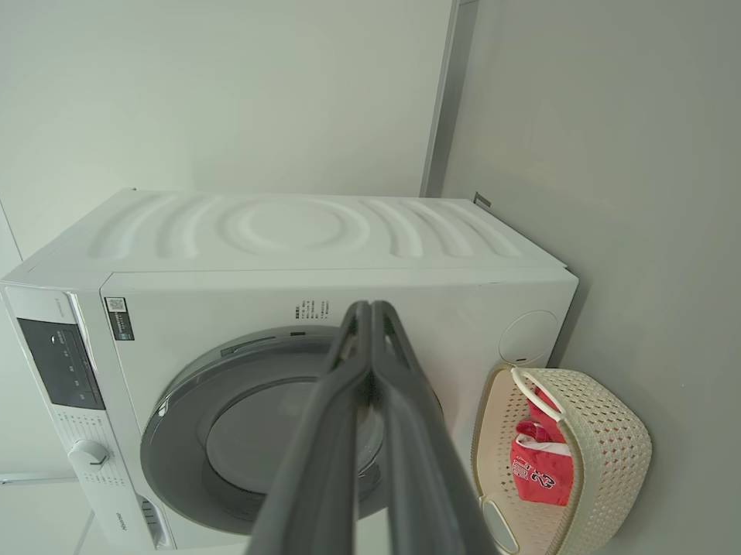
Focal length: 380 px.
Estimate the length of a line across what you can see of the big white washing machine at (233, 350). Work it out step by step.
Real size ≈ 73.1 cm
Edges: (48, 407), (547, 254)
Size in the image = √((547 − 48)² + (407 − 254)²) = 522 px
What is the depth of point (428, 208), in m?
0.732
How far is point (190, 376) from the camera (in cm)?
48.0
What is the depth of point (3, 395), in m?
1.023
